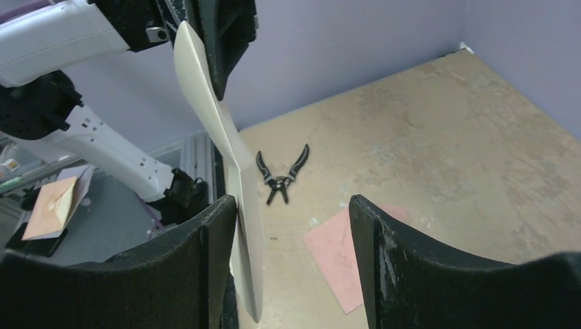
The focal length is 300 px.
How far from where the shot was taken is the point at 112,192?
0.800 m

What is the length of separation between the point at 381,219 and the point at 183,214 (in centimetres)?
53.7

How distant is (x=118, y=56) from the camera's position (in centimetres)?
65.4

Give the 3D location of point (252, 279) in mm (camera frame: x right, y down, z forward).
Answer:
(-22, 55, 147)

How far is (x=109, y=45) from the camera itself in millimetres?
303

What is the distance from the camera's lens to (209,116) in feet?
0.473

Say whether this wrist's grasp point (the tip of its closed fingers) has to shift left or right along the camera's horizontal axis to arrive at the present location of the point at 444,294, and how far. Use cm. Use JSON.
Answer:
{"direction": "right", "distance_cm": 3.9}

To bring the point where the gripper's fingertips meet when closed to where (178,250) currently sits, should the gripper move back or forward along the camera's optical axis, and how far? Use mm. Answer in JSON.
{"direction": "back", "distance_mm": 55}

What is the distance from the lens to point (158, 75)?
2.322 ft

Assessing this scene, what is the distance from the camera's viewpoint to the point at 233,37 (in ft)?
0.679

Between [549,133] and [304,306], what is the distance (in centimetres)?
57.3

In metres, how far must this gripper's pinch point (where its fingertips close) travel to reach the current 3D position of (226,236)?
0.033

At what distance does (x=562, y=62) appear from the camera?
0.541 m

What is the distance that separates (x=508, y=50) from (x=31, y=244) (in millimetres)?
1243

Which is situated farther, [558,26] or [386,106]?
[386,106]

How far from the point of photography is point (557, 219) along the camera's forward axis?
0.483 meters

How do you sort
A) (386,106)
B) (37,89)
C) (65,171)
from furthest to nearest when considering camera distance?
(65,171) > (386,106) > (37,89)

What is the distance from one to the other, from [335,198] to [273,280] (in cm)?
20.3

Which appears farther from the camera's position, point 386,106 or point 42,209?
point 42,209

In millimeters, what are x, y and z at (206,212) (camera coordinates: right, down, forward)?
(-39, 19, 130)

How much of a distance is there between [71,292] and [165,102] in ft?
2.604

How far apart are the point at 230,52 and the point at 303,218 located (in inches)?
17.78

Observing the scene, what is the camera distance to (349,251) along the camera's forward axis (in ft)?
1.788

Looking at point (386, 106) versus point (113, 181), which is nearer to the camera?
point (386, 106)

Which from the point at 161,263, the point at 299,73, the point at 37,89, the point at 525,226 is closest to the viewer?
the point at 161,263

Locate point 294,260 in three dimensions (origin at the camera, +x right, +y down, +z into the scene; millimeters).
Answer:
(-3, 175, 563)

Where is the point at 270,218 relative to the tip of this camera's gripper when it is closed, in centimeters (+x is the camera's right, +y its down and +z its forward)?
(-5.3, 8.1, 48.4)
